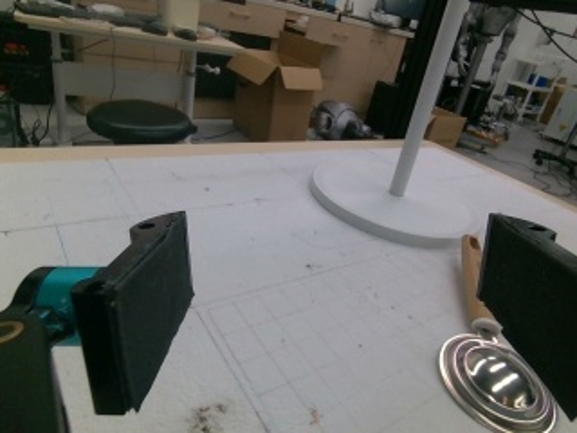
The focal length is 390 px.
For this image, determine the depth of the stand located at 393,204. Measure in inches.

about 17.6 inches

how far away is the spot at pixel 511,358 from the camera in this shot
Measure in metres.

about 0.260 metres

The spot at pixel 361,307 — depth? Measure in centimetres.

about 29.3 centimetres

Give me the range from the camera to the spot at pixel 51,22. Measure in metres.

about 1.306 metres

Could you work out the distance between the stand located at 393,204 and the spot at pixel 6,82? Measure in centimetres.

about 269.4 centimetres

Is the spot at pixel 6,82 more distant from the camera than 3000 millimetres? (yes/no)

no

